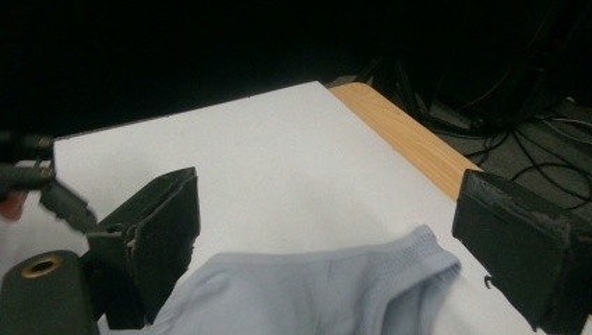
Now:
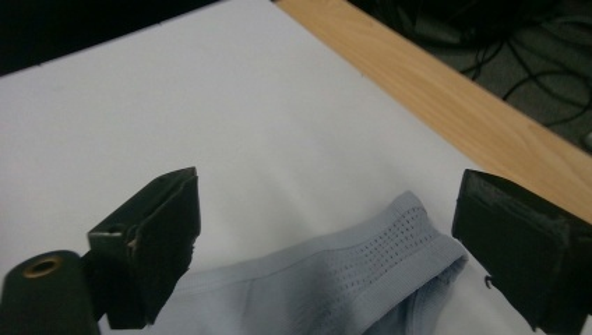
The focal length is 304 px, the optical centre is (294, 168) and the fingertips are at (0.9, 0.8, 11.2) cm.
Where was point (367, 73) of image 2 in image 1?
[395, 148]
